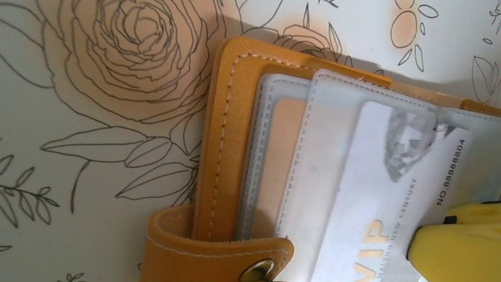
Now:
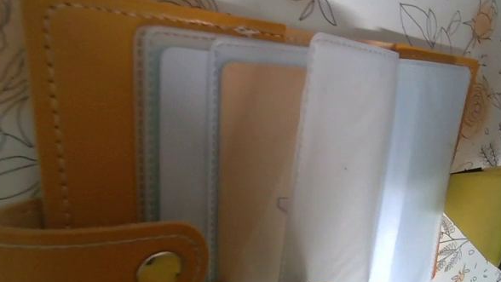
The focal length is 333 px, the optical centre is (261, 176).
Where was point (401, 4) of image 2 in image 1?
[475, 57]
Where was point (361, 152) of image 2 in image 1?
[429, 185]
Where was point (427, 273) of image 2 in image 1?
out of view
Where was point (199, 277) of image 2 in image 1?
moved
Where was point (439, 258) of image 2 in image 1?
out of view
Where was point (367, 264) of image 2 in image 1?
out of view
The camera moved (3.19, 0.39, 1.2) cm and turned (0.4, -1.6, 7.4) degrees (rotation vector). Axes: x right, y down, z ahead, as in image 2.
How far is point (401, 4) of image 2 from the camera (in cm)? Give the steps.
Match in image 1: (475, 57)
Lens distortion: small
Without the rotation = (475, 57) rotated by (-0.4, 1.6, -7.4) degrees = (470, 30)
Parallax in x = 470 - 401 = 69 px
Pixels from centre = 470 - 261 = 209 px
Depth = (focal length * move right - pixels from centre * move ahead) / parallax = (333 * 3.19 - 209 * 1.2) / 69 = (1062.27 - 250.8) / 69 = 811.47 / 69 = 11.8 cm
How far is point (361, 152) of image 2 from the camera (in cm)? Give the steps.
Match in image 1: (429, 185)
Lens distortion: small
Without the rotation = (429, 185) rotated by (-0.4, 1.6, -7.4) degrees = (441, 165)
Parallax in x = 441 - 361 = 80 px
Pixels from centre = 441 - 261 = 180 px
Depth = (focal length * move right - pixels from centre * move ahead) / parallax = (333 * 3.19 - 180 * 1.2) / 80 = (1062.27 - 216) / 80 = 846.27 / 80 = 10.6 cm
